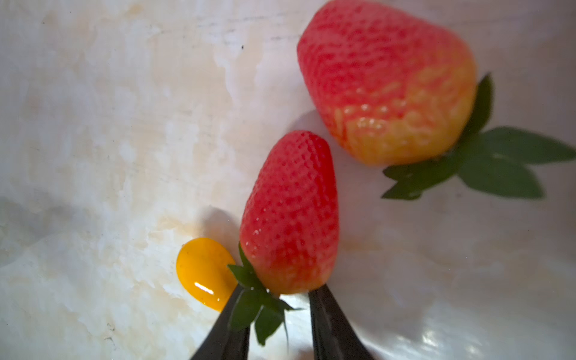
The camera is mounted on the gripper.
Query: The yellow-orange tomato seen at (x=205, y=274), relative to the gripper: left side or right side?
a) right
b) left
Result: b
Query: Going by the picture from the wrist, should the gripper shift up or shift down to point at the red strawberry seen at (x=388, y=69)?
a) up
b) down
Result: a
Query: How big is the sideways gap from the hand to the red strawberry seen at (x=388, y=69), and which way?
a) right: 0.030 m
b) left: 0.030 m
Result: a
